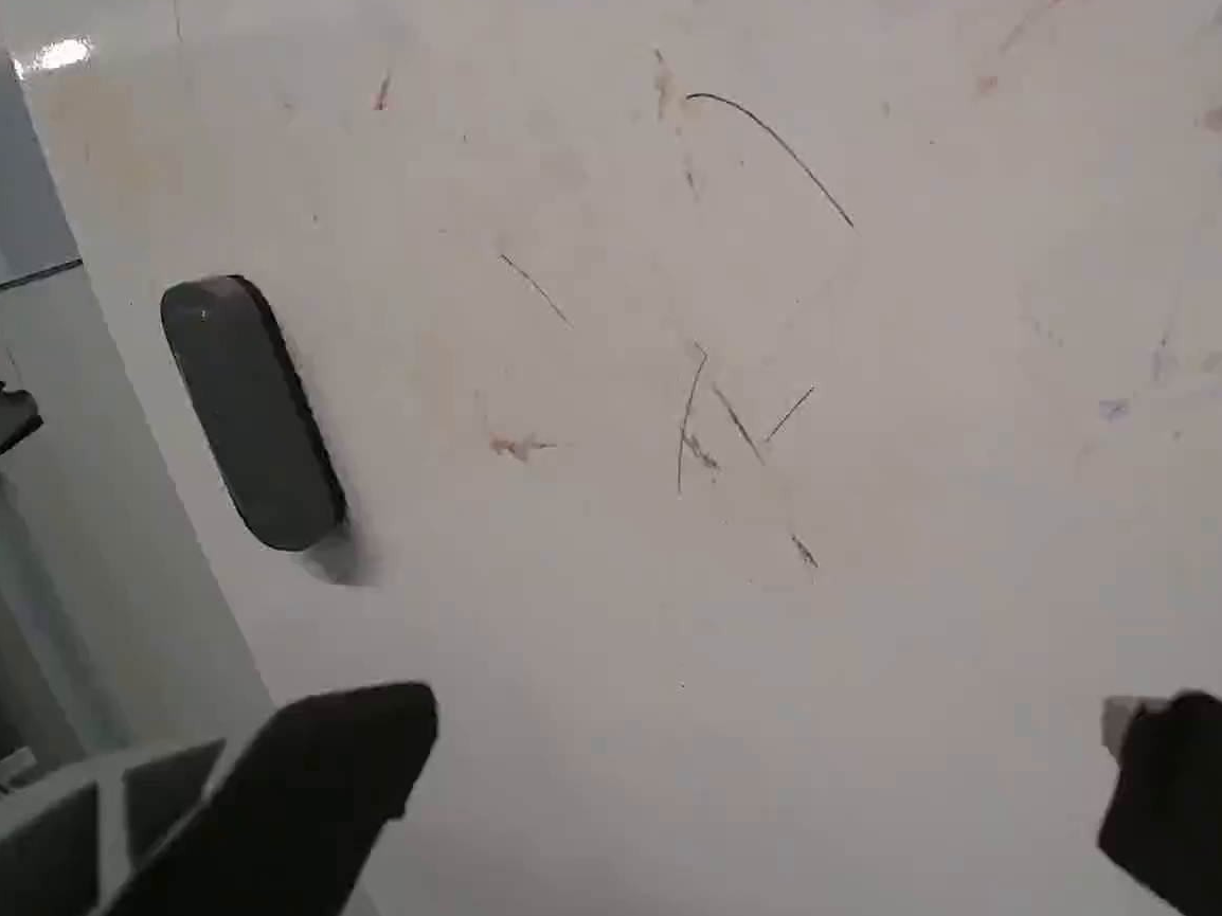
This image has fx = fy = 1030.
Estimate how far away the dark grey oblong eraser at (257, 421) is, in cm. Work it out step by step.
Actual size ≈ 12.7 cm
Edge pixels: (200, 278), (308, 546)
Size in the image = sqrt((308 - 200)^2 + (546 - 278)^2) = 289 px
Depth = focal length * actual size / size in the image = 1030 * 12.7 / 289 = 45.3 cm
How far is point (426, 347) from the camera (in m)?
0.385
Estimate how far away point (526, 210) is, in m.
0.332
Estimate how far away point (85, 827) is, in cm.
7.7
